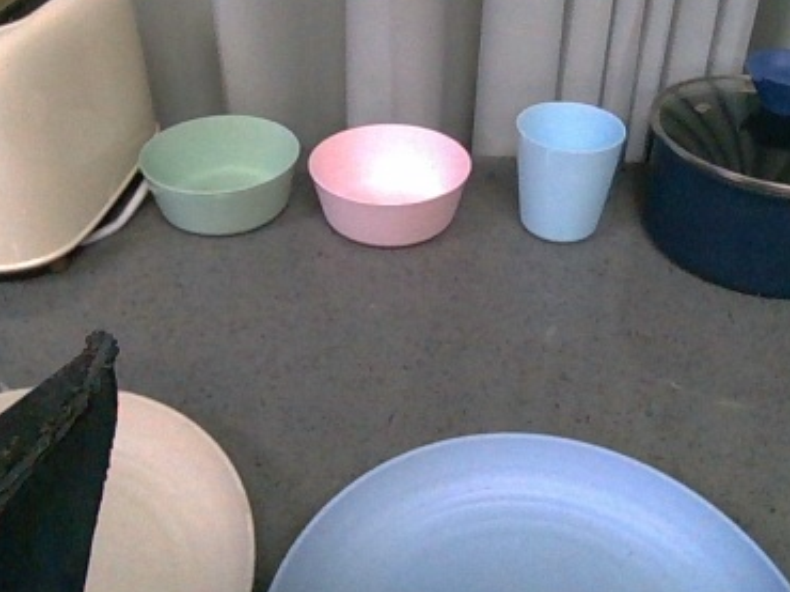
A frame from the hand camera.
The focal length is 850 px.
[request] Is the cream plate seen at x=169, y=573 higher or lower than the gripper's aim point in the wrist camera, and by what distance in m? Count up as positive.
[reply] -0.269
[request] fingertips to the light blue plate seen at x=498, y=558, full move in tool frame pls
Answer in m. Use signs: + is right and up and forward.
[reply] [0.041, -0.274, 0.175]
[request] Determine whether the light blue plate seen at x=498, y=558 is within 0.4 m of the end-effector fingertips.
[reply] yes
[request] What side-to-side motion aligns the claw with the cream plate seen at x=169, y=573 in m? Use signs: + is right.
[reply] -0.107
